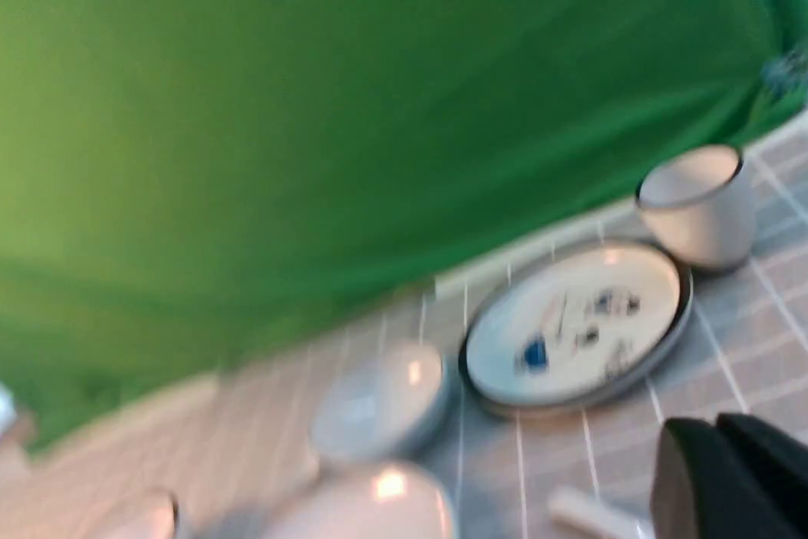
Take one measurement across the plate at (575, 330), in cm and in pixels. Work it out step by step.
Actual span ≈ 18.3 cm
Edges: (467, 383), (689, 272)
Apparent span = √((689 − 467)² + (383 − 272)²) = 248 px
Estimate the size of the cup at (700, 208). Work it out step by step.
Actual span ≈ 9.2 cm
Edges: (678, 156), (727, 269)
Apparent span = √((727 − 678)² + (269 − 156)²) = 123 px
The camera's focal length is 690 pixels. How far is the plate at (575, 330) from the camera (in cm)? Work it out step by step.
Depth = focal length × actual span / apparent span = 690 × 18.3 / 248 = 50.9 cm
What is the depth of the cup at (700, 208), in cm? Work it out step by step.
Depth = focal length × actual span / apparent span = 690 × 9.2 / 123 = 51.6 cm
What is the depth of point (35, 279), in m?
0.806
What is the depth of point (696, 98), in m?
0.634
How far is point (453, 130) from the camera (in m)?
0.664
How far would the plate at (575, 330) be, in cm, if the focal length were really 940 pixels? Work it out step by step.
Depth = focal length × actual span / apparent span = 940 × 18.3 / 248 = 69.4 cm
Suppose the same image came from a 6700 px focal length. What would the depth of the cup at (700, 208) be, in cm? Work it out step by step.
Depth = focal length × actual span / apparent span = 6700 × 9.2 / 123 = 501.1 cm
